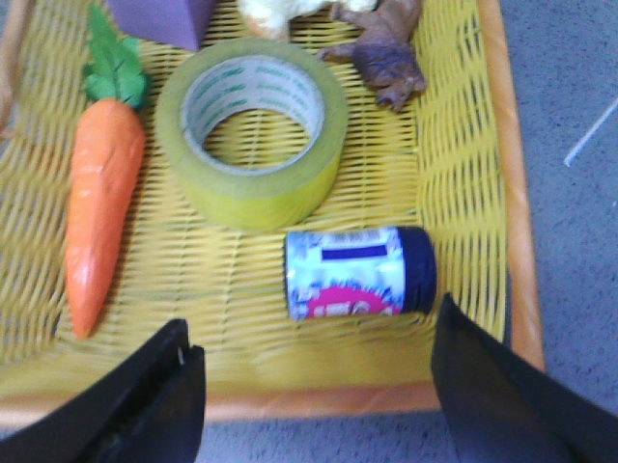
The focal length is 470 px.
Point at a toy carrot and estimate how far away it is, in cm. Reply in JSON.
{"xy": [110, 137], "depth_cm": 29.0}
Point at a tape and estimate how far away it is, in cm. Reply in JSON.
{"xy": [238, 74], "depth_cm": 30.4}
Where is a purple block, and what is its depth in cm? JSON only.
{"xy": [177, 23], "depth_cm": 32.5}
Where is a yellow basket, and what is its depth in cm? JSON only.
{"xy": [436, 166], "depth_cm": 30.1}
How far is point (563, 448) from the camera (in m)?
0.062
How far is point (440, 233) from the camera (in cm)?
28.4
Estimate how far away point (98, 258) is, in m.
0.273
